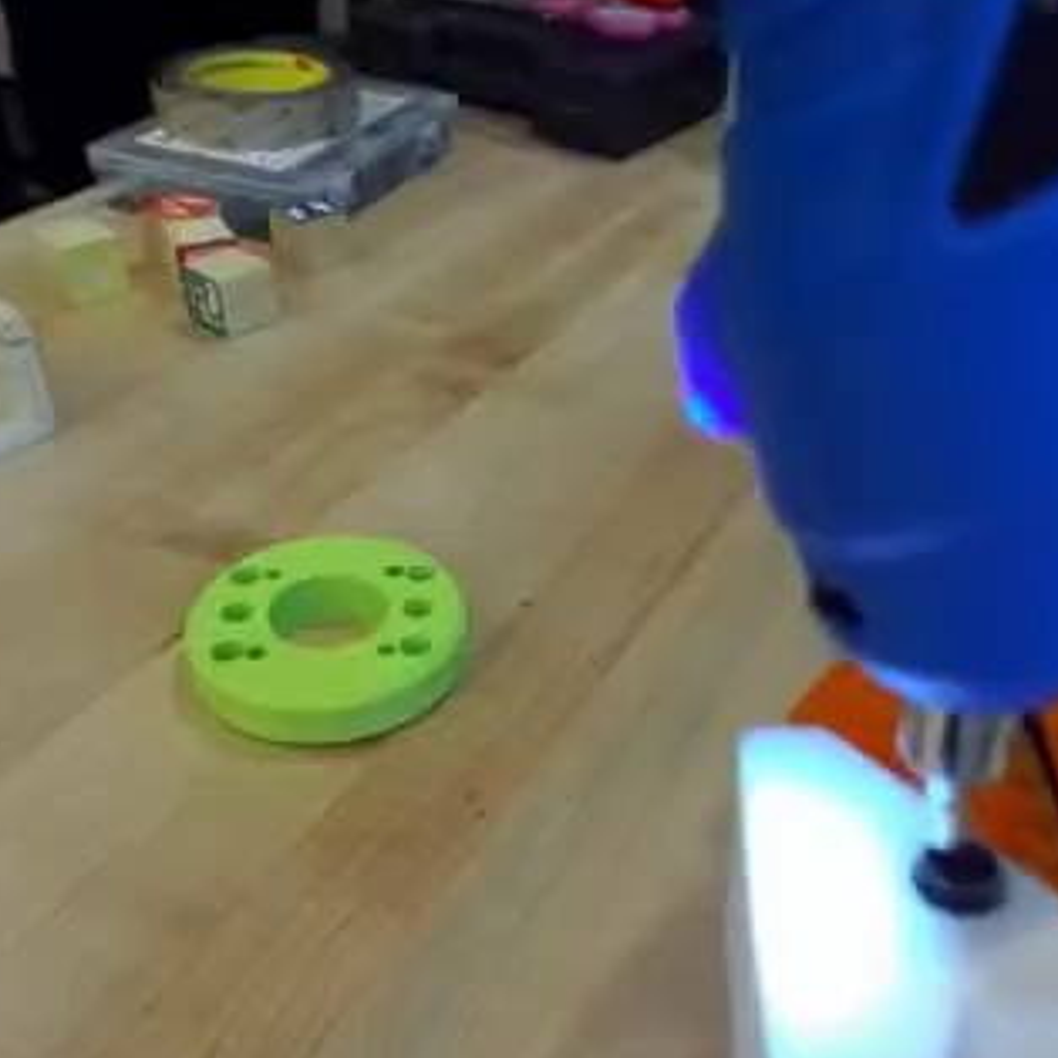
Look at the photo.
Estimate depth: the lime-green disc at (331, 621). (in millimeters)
Estimated at 419 millimeters.
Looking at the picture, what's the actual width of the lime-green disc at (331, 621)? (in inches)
Looks like 3.4 inches.
